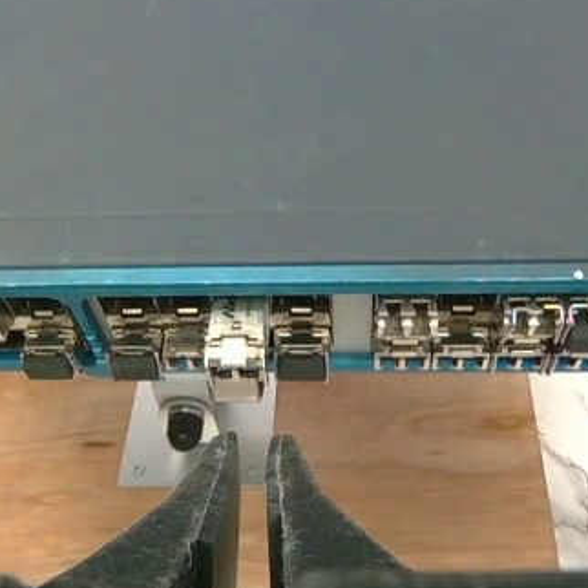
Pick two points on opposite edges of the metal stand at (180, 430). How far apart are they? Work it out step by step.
Real span: about 9.9 cm
Endpoints: (128, 430), (273, 430)
Span in the image = 273 - 128 = 145 px
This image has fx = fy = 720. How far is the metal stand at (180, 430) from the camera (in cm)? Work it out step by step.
Distance from the camera = focal length * real span / span in the image = 720 * 9.9 / 145 = 49.2 cm
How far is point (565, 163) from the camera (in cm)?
17.7
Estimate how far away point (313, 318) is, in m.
0.179
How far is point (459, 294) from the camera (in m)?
0.175
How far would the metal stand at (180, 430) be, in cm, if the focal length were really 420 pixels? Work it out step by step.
Distance from the camera = focal length * real span / span in the image = 420 * 9.9 / 145 = 28.7 cm
